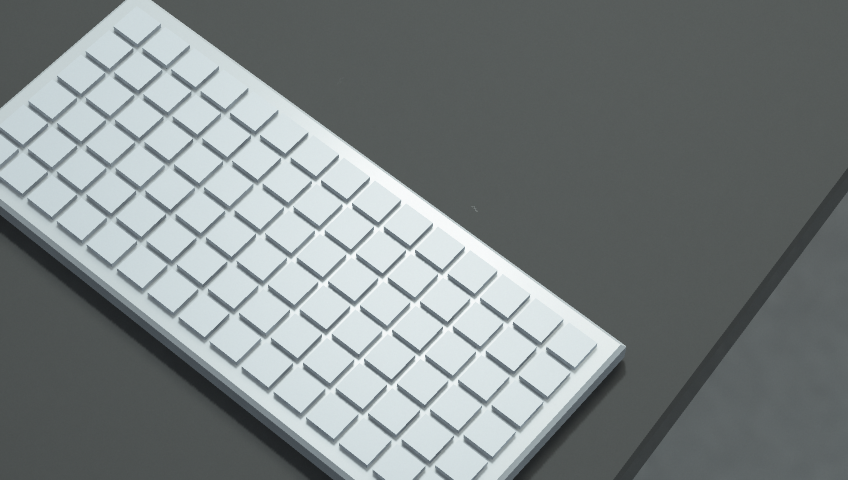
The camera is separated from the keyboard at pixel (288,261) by 1.008 m.
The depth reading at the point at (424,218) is 1.017 m.
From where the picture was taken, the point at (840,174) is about 1.054 m away.
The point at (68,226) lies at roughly 1.012 m from the camera.
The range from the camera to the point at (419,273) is 1.002 m.
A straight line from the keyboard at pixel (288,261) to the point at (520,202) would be 0.115 m long.
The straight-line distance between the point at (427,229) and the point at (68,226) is 0.163 m.
